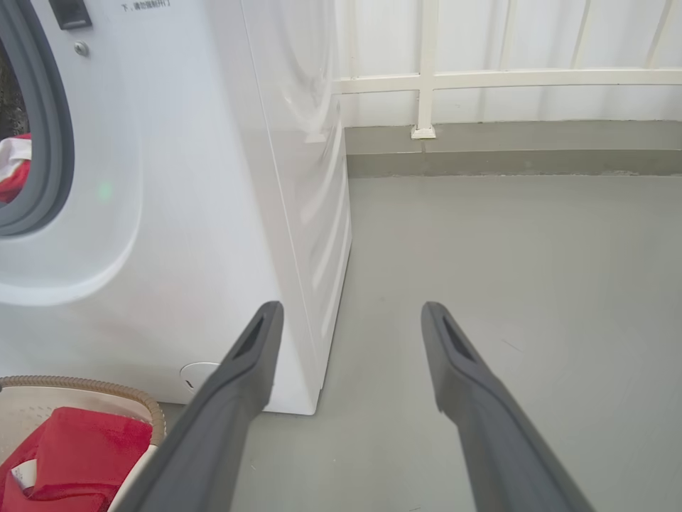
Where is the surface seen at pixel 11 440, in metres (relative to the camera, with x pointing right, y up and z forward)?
(-0.408, -0.227, 0.398)

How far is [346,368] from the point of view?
1.684 feet

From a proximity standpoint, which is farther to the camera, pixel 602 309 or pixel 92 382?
pixel 602 309

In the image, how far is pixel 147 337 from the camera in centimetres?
37.1

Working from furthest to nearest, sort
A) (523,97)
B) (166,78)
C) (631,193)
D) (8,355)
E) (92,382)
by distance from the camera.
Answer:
1. (523,97)
2. (631,193)
3. (8,355)
4. (92,382)
5. (166,78)

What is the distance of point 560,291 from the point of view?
0.61 metres

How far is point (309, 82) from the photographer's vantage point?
0.40 metres

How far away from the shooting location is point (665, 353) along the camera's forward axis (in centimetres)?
48.8

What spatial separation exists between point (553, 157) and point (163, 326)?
1.00 metres

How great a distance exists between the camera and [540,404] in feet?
1.45

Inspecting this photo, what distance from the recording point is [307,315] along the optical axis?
0.40 meters

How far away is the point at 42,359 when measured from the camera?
432 mm

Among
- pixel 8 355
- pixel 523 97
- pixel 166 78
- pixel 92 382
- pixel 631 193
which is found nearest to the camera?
pixel 166 78

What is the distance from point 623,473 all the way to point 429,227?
55.3 centimetres

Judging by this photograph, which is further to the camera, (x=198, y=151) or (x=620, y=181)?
(x=620, y=181)

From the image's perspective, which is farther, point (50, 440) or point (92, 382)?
point (92, 382)

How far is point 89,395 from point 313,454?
266 millimetres

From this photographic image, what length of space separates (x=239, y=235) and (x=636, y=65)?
1208mm

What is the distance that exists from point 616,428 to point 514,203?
0.58 meters

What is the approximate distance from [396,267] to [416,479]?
15.69 inches

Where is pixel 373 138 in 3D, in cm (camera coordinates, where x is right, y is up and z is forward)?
(9.9, 36.0, 109.6)

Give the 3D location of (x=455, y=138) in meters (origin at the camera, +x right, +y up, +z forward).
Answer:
(0.335, 0.346, 1.050)

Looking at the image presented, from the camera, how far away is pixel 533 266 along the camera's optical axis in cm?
66.8
